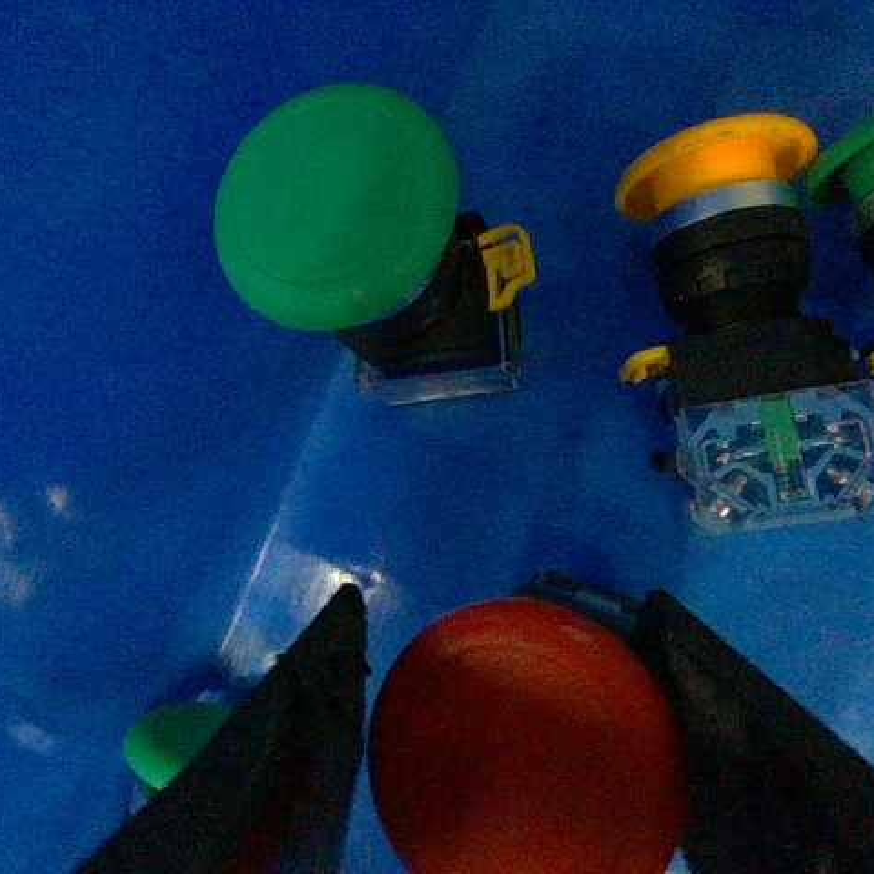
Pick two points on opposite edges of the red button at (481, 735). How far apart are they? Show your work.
Real size ≈ 3.5 cm
Edge pixels: (372, 735), (678, 735)
Size in pixels = 678 - 372 = 306 px
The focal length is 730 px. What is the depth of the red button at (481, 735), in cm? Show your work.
Depth = focal length · real size / size in pixels = 730 · 3.5 / 306 = 8.3 cm
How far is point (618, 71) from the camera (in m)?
0.188
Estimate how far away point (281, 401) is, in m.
0.175
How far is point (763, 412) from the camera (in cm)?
13.2
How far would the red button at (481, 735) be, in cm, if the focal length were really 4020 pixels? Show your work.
Depth = focal length · real size / size in pixels = 4020 · 3.5 / 306 = 46.0 cm
